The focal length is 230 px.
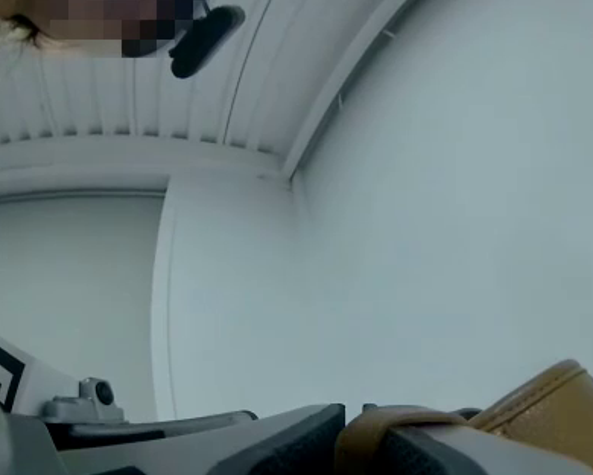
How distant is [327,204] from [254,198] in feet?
2.240

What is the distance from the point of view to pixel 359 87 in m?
1.508

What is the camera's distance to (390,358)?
2.879 ft

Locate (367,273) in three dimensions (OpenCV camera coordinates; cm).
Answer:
(35.9, 17.7, 113.0)

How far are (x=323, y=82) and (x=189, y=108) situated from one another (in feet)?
3.373

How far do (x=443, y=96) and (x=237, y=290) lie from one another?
5.186ft

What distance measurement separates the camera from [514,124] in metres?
0.548

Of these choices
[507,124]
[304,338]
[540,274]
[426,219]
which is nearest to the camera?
[540,274]

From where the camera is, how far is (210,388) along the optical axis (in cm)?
117.6

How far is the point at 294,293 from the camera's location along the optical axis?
165.2 centimetres

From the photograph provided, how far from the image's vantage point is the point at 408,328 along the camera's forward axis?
0.832 m

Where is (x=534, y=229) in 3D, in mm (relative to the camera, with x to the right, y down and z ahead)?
(671, -67, 458)

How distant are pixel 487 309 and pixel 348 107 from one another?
5.180ft

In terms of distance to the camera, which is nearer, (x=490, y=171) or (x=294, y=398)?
(x=490, y=171)

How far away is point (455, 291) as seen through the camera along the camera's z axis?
2.211ft

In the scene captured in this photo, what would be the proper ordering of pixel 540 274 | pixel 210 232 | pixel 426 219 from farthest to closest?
pixel 210 232
pixel 426 219
pixel 540 274

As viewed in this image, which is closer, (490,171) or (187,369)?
(490,171)

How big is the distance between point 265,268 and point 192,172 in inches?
40.18

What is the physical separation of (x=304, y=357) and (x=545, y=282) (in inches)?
55.03

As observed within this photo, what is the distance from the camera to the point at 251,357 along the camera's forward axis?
1.338 metres

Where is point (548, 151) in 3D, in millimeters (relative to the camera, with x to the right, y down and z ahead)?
(711, -315, 441)

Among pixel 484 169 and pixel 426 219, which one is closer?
pixel 484 169

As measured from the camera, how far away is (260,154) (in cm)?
217.2
